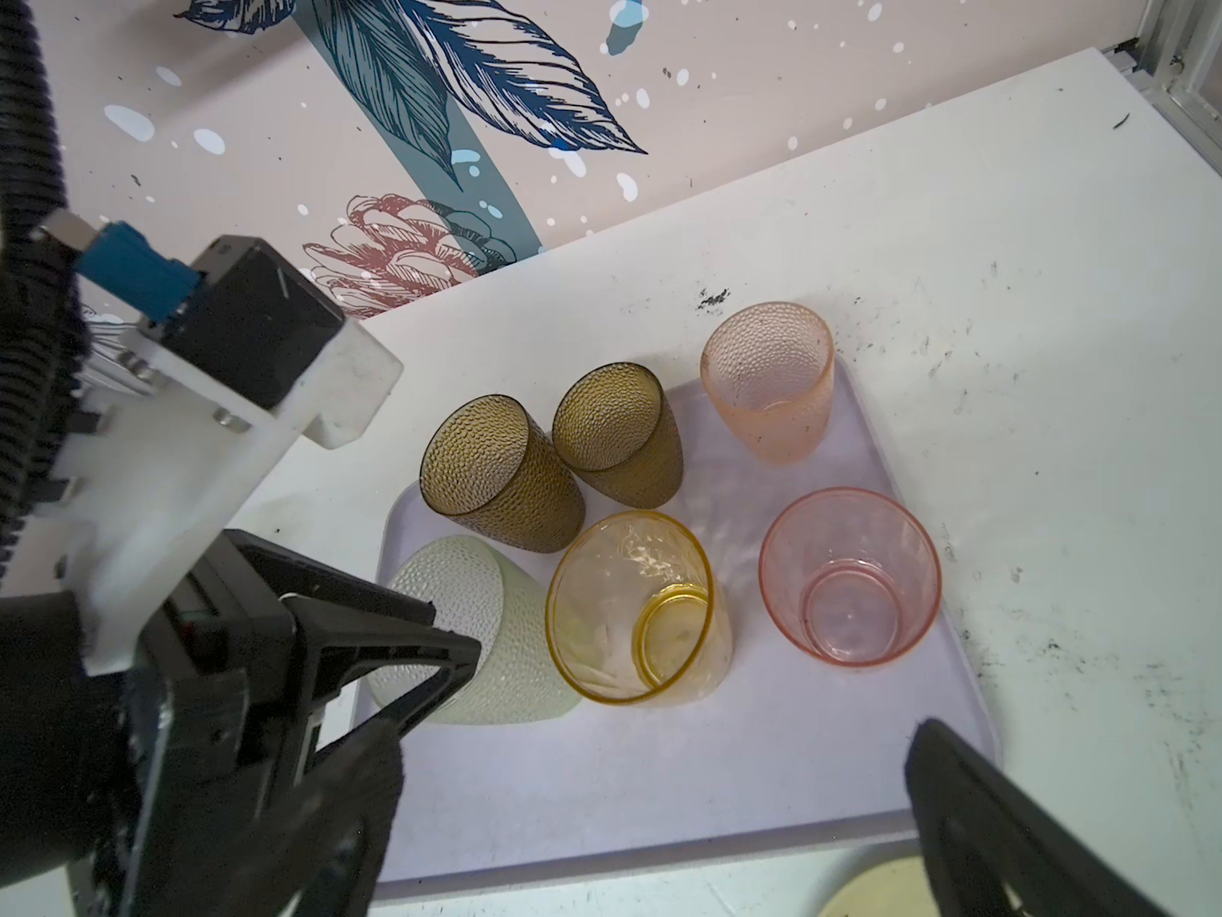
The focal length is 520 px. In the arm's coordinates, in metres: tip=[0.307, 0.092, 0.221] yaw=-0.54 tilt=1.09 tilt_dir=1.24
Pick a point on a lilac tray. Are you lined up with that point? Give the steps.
Lilac tray: at (767, 769)
Spot straight below the gripper: (804, 786)
Gap right in the picture ≈ -0.018 m
Gap up in the picture ≈ 0.008 m
Picture right, in the arm's axes = (cos(yaw), sin(yaw)) = (cos(-0.54), sin(-0.54)) = (0.858, -0.514)
Picture up, in the arm's axes = (-sin(yaw), cos(yaw)) = (0.514, 0.858)
Move = gap right × picture right + gap up × picture up = -0.018 × (0.858, -0.514) + 0.008 × (0.514, 0.858) = (-0.011, 0.016) m
New position = tip + move = (0.307, 0.092) + (-0.011, 0.016) = (0.296, 0.108) m
Length of the move = √((-0.011)² + 0.016²) = 0.019 m
Lined up (within 0.02 m)? 0.019 < 0.02, so yes
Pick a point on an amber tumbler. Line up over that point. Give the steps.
Amber tumbler: at (532, 520)
Spot straight below the gripper: (804, 786)
Gap right in the picture ≈ -0.134 m
Gap up in the picture ≈ 0.132 m
Picture right, in the arm's axes = (cos(yaw), sin(yaw)) = (cos(-0.54), sin(-0.54)) = (0.858, -0.514)
Picture up, in the arm's axes = (-sin(yaw), cos(yaw)) = (0.514, 0.858)
Move = gap right × picture right + gap up × picture up = -0.134 × (0.858, -0.514) + 0.132 × (0.514, 0.858) = (-0.047, 0.182) m
New position = tip + move = (0.307, 0.092) + (-0.047, 0.182) = (0.260, 0.274) m
Length of the move = √((-0.047)² + 0.182²) = 0.188 m
Lined up already (within 0.02 m)? 0.188 ≥ 0.02, so no
